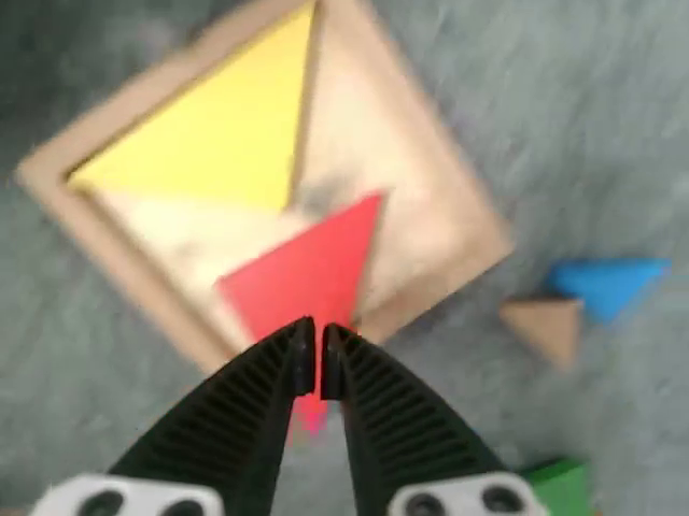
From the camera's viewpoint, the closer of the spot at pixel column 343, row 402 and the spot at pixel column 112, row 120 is the spot at pixel column 343, row 402.
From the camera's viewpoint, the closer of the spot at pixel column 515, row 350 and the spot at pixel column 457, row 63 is the spot at pixel column 457, row 63.
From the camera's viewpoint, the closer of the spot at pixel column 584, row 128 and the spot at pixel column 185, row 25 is the spot at pixel column 185, row 25.
